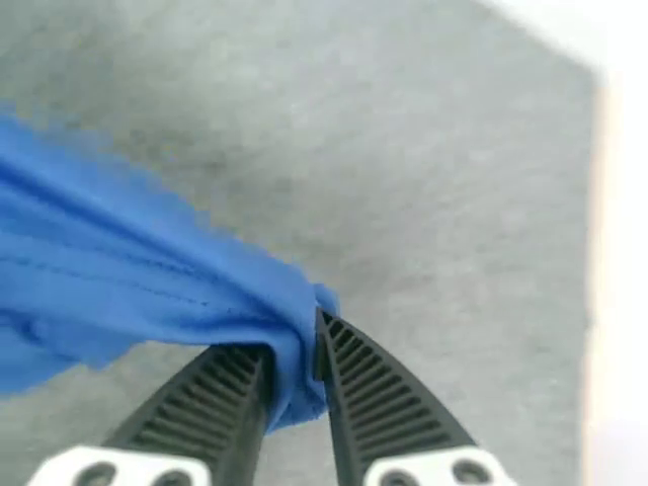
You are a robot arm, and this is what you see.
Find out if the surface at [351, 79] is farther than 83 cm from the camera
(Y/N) N
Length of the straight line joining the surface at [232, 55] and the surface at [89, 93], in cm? 11.5 cm
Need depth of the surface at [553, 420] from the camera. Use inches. 18.3 in
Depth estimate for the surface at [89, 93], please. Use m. 0.323 m
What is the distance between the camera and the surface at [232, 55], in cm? 37.6 cm
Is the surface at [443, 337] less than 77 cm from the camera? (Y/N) Y
